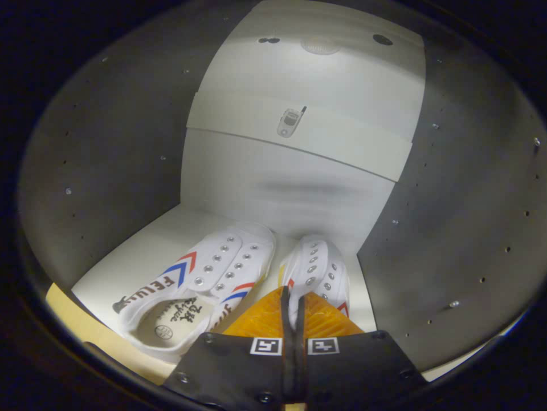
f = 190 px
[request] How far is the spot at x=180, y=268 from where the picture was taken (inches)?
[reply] 6.1 inches.
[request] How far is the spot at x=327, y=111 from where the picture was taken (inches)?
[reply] 8.6 inches.
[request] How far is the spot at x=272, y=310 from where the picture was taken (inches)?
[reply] 4.0 inches.
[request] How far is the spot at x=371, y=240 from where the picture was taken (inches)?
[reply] 10.1 inches.
